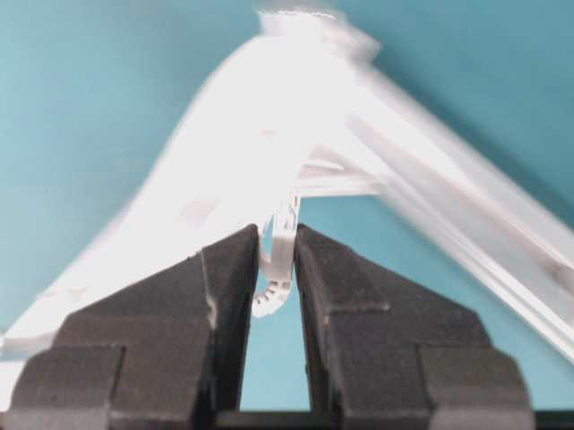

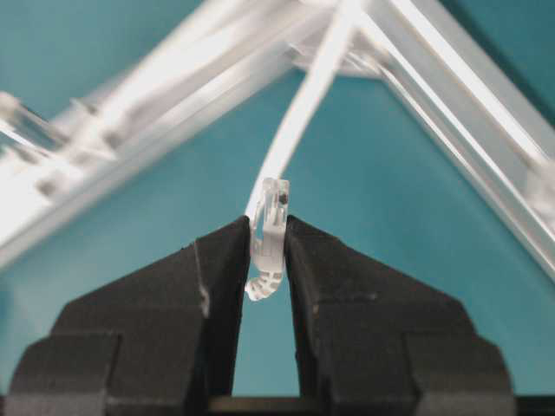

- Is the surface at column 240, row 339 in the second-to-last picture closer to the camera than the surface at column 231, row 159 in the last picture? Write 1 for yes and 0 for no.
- 1
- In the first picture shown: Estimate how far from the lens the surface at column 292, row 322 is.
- ~23.7 cm.
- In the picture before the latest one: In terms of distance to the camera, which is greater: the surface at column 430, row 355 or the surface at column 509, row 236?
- The surface at column 509, row 236.
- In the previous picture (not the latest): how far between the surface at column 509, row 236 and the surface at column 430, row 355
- ~15.4 cm.
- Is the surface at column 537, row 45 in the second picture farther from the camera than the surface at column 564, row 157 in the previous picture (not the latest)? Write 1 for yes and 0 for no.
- 1
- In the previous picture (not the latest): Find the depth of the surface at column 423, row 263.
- ~23.0 cm.
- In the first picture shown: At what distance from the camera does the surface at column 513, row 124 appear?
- ~21.6 cm.
